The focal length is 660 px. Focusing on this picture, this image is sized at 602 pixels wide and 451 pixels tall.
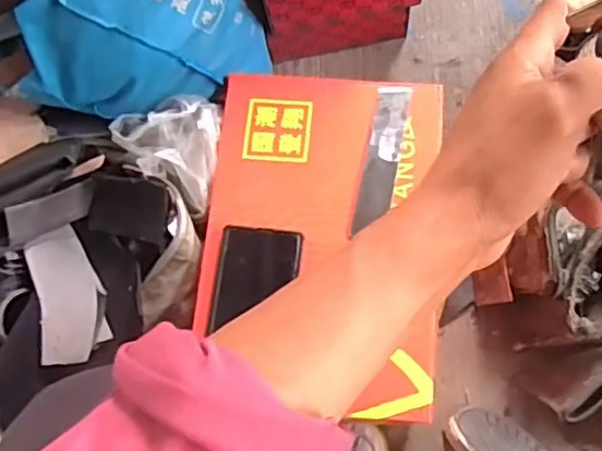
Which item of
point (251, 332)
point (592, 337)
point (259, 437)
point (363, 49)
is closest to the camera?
point (259, 437)

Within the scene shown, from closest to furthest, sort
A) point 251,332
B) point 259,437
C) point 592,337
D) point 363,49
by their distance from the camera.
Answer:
1. point 259,437
2. point 251,332
3. point 592,337
4. point 363,49

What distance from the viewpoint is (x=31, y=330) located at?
599mm

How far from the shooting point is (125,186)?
638 mm

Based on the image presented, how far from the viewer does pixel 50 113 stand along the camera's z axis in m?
0.662

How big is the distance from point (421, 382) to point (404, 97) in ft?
0.874

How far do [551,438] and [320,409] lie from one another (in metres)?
0.506

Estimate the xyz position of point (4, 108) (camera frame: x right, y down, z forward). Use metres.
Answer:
(-0.273, -0.113, 0.642)

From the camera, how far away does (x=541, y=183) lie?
269mm

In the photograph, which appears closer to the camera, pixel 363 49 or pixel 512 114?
pixel 512 114

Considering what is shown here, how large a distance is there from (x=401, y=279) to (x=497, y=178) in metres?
0.058

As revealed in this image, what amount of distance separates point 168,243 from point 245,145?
116 mm

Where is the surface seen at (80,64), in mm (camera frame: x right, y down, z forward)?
(-194, -145, 598)

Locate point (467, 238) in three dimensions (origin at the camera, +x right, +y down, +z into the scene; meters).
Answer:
(0.071, 0.005, 0.279)

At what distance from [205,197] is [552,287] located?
0.333 metres

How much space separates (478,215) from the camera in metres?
0.274

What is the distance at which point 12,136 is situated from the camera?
2.084 feet

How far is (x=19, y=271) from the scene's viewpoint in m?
0.626

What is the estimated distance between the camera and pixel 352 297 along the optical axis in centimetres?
26.9

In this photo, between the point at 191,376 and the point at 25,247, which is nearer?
the point at 191,376

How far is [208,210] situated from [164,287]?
0.084 m

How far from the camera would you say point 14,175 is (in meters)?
0.634

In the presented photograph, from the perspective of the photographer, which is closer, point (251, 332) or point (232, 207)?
point (251, 332)
